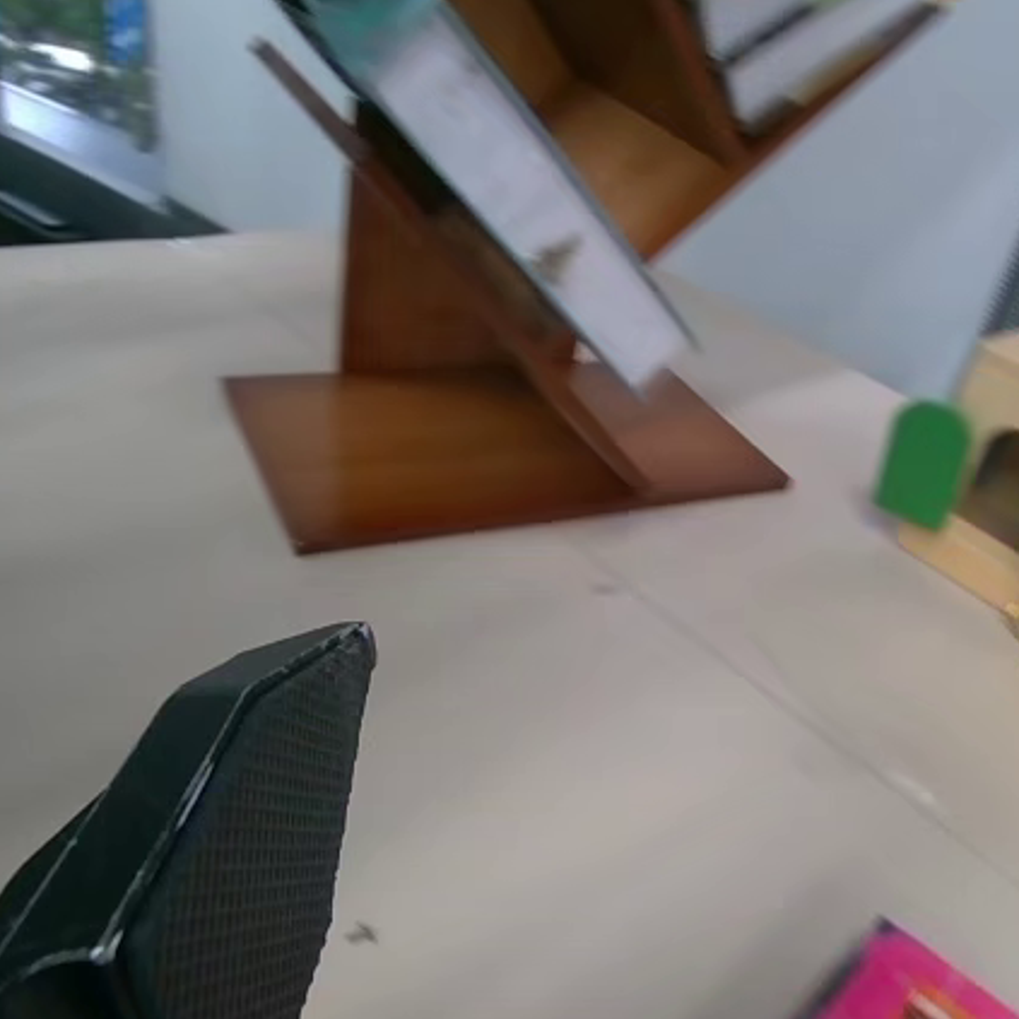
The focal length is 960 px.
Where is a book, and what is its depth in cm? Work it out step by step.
Position in the image: (516, 179)
Endpoints: (456, 195), (538, 120)
Apparent size = √((538 − 456)² + (195 − 120)²) = 111 px
Actual size ≈ 4.0 cm
Distance from the camera = focal length × actual size ÷ apparent size = 960 × 4.0 ÷ 111 = 34.6 cm
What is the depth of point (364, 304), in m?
0.51
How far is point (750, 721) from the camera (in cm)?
40.2
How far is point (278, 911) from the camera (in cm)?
7.5
